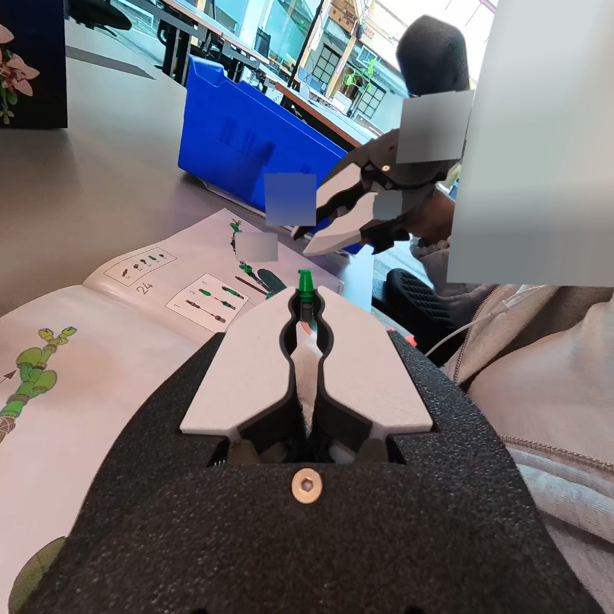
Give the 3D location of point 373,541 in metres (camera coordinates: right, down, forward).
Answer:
(0.011, 0.039, 0.043)

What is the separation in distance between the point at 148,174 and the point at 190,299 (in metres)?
0.18

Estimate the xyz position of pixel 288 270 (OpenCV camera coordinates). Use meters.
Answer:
(-0.021, -0.041, 0.291)

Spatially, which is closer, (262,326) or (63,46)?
(262,326)

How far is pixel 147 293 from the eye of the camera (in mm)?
175

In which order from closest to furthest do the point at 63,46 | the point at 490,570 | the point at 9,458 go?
the point at 490,570, the point at 9,458, the point at 63,46

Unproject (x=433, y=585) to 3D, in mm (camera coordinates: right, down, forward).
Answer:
(19, 42, 38)

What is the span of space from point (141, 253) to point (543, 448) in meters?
0.30

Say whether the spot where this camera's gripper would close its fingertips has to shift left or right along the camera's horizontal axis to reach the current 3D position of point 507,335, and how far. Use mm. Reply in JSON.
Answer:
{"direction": "right", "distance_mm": 176}

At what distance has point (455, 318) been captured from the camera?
370 mm

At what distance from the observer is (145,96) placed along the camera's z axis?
44.3cm

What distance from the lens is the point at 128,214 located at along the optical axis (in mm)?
221

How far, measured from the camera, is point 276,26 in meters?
4.70

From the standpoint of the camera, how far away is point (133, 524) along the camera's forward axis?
1.78 inches

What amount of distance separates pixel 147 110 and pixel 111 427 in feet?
1.59

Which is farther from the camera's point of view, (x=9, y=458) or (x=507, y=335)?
(x=507, y=335)

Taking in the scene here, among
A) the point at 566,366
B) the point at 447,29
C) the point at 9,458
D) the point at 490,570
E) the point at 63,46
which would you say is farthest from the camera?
the point at 63,46

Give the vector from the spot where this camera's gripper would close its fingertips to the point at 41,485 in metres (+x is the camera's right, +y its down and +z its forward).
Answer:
(-0.099, 0.076, -0.048)

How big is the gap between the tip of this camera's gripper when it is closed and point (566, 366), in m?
0.20

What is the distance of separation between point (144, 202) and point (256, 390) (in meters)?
0.25

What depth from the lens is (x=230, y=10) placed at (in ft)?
14.69

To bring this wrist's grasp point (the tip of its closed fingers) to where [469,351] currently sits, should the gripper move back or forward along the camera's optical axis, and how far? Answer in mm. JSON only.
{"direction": "forward", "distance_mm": 100}

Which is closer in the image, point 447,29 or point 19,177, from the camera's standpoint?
point 447,29

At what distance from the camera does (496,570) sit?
1.57 inches

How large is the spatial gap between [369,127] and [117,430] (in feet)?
19.70

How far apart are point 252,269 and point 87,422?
17.0cm

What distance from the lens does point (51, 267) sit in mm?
155
